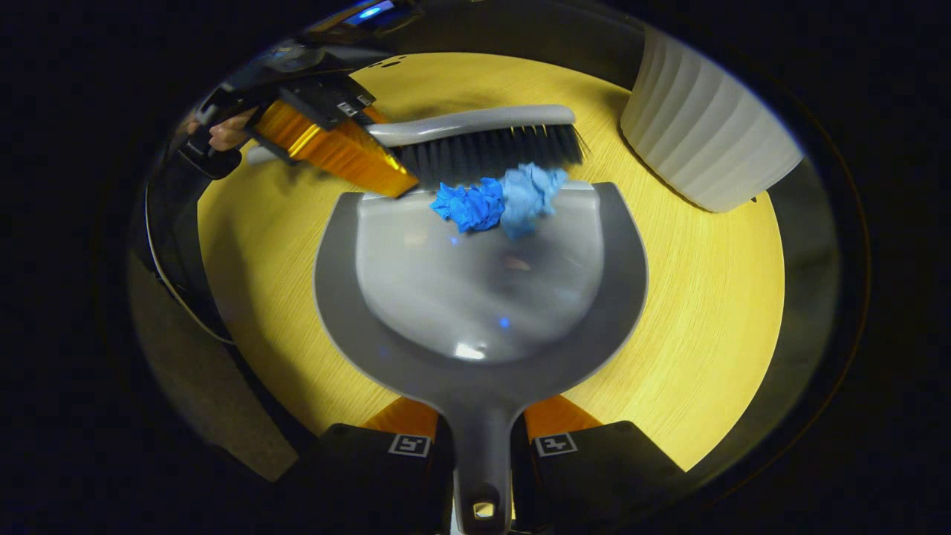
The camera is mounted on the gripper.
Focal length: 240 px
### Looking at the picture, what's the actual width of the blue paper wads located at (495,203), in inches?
~2.1 in

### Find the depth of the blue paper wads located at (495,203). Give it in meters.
~0.166 m

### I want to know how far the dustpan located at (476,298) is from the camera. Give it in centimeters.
~16.7 cm

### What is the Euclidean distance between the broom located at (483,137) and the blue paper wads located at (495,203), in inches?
~2.3 in

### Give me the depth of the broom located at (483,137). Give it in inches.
~5.9 in

